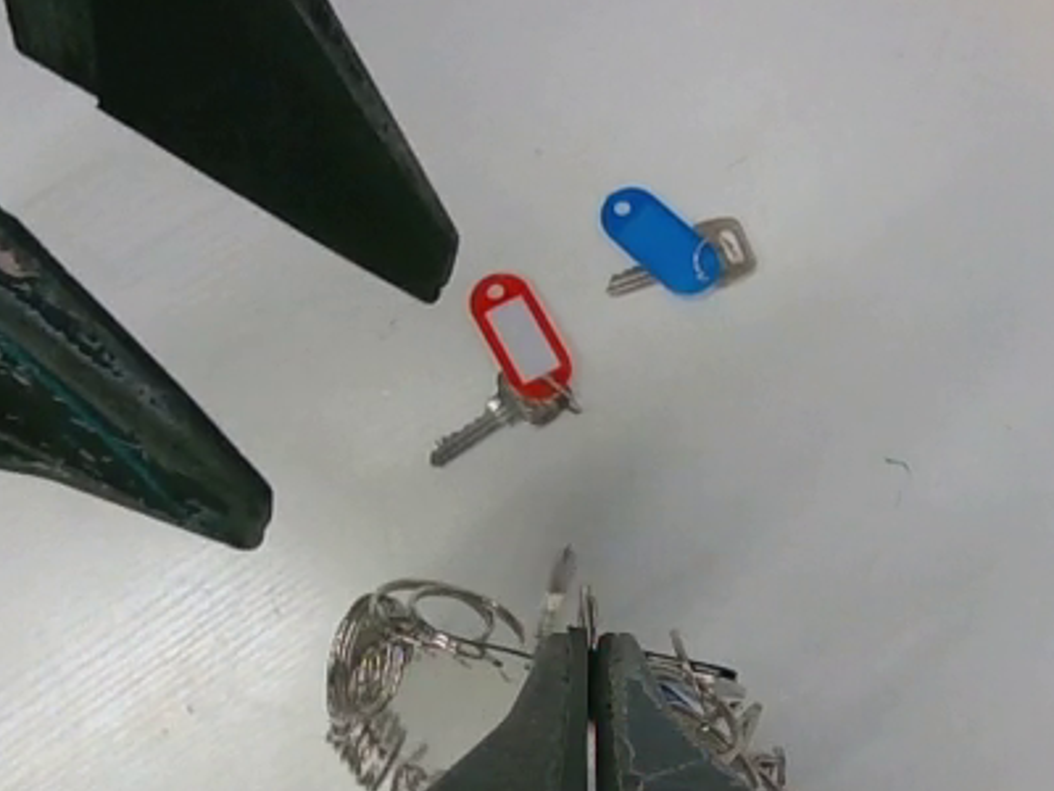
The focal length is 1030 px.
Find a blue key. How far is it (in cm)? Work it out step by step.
Position in the image: (641, 222)
Endpoints: (610, 195), (709, 286)
Span in the image = √((709 - 610)² + (286 - 195)²) = 134 px
True span ≈ 4.9 cm
Depth = focal length × true span / span in the image = 1030 × 4.9 / 134 = 37.7 cm
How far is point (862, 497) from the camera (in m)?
0.344
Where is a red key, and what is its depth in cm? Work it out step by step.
Position in the image: (512, 320)
Endpoints: (490, 278), (552, 395)
Span in the image = √((552 - 490)² + (395 - 278)²) = 132 px
True span ≈ 4.7 cm
Depth = focal length × true span / span in the image = 1030 × 4.7 / 132 = 36.7 cm
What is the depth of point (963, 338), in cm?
35.6
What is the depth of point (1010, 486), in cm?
34.7
